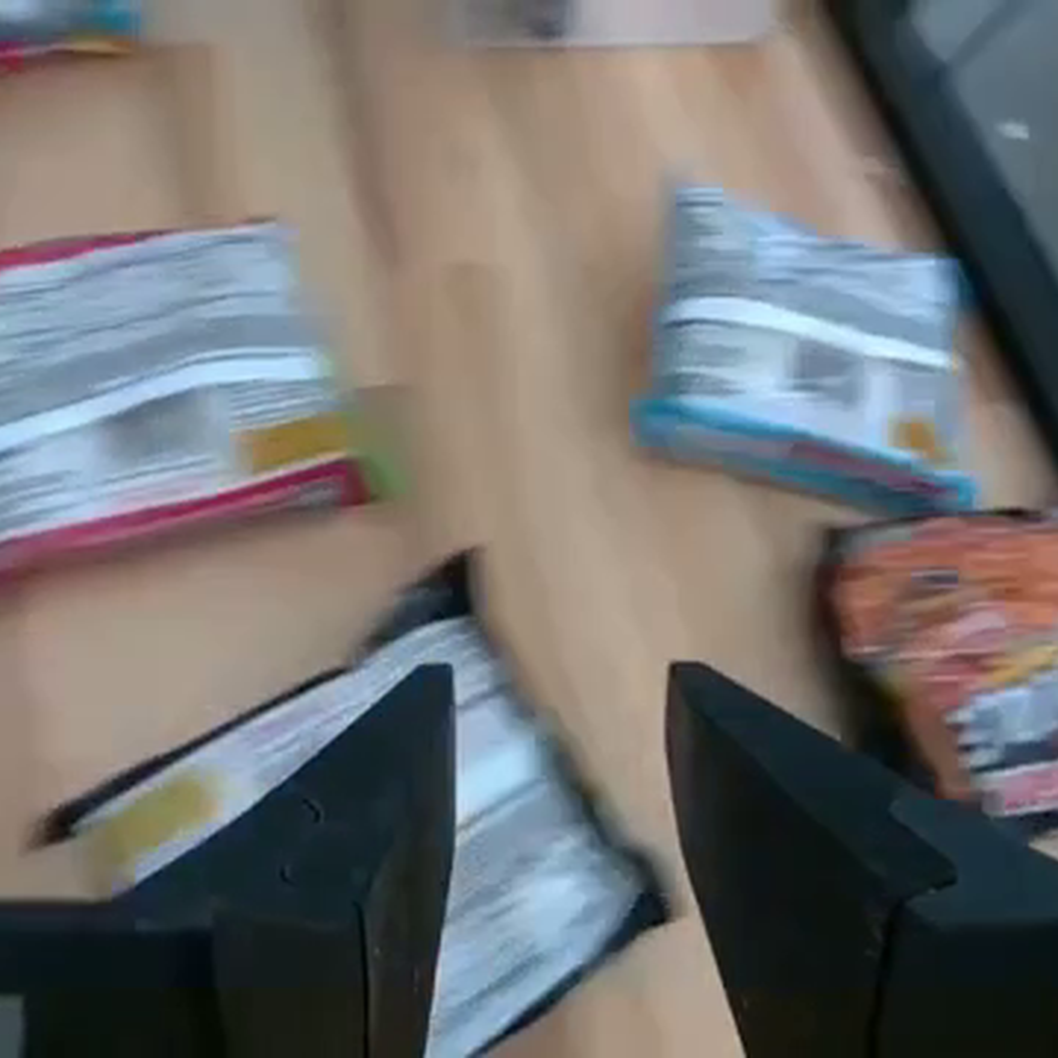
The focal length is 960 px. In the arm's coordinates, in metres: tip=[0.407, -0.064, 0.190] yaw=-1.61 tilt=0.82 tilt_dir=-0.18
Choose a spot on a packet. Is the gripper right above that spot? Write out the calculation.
Packet: at (803, 395)
Going straight down, the gripper lands at: (420, 882)
Gap right in the picture ≈ 0.127 m
Gap up in the picture ≈ 0.159 m
Picture right, in the arm's axes = (cos(yaw), sin(yaw)) = (cos(-1.61), sin(-1.61)) = (-0.039, -0.999)
Picture up, in the arm's axes = (-sin(yaw), cos(yaw)) = (0.999, -0.039)
Move = gap right × picture right + gap up × picture up = 0.127 × (-0.039, -0.999) + 0.159 × (0.999, -0.039) = (0.154, -0.133) m
Goal = tip + move = (0.407, -0.064) + (0.154, -0.133) = (0.561, -0.197) m
Length of the move = √(0.154² + (-0.133)²) = 0.203 m
Lined up (within 0.02 m)? 0.203 ≥ 0.02, so no
